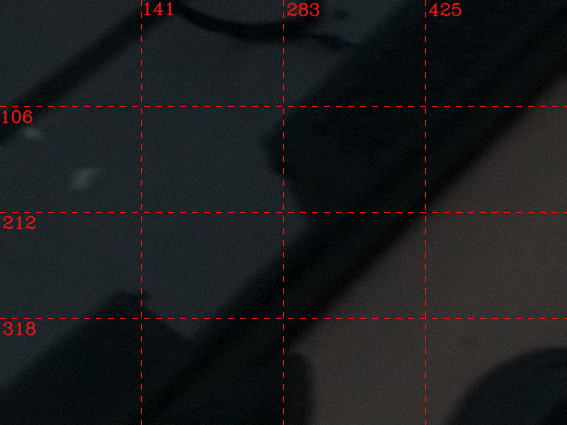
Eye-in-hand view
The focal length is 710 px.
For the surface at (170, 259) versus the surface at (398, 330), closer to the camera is the surface at (398, 330).
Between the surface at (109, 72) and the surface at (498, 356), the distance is 55.9 inches.
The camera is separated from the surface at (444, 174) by 10.0 inches.
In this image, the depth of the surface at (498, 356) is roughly 8.8 inches.
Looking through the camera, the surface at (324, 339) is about 9.6 inches away.
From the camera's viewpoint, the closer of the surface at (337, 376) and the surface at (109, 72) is the surface at (337, 376).
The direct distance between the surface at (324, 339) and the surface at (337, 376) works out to 0.6 inches.
